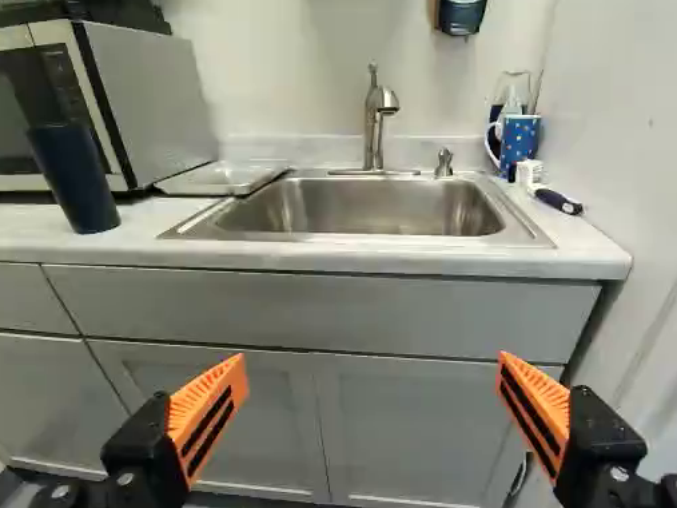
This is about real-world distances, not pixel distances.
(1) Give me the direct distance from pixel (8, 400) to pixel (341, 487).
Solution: approximately 88.1 centimetres
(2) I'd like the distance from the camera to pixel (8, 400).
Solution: approximately 82.9 centimetres
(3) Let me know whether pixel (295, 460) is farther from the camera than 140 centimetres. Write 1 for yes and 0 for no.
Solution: 0
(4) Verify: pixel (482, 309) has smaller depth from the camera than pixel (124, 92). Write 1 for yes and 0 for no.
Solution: 1
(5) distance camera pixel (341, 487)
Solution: approximately 75.1 centimetres
